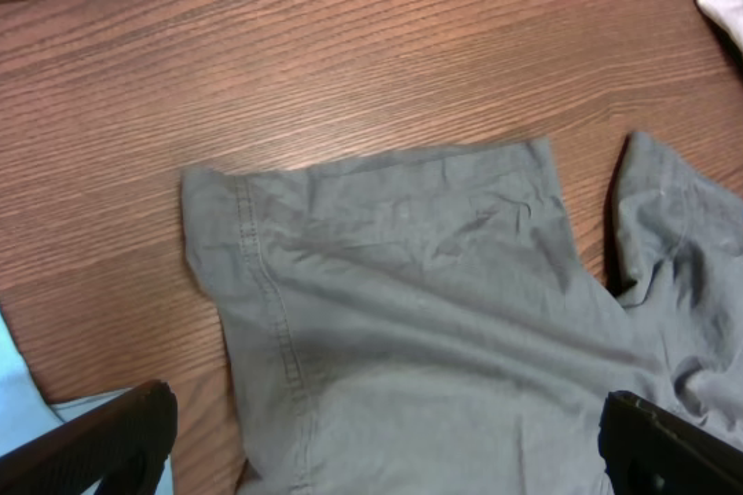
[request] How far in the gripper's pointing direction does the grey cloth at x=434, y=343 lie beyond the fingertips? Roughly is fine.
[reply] 8 in
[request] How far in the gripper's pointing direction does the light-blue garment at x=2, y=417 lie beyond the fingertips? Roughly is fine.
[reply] 4 in
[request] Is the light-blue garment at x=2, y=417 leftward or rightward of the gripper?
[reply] Left
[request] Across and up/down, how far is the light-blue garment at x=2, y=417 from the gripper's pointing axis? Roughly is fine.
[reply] Left by 9 in; down by 5 in
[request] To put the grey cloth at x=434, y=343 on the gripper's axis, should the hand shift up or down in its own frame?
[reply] Down
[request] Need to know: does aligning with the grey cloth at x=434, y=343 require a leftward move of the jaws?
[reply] No
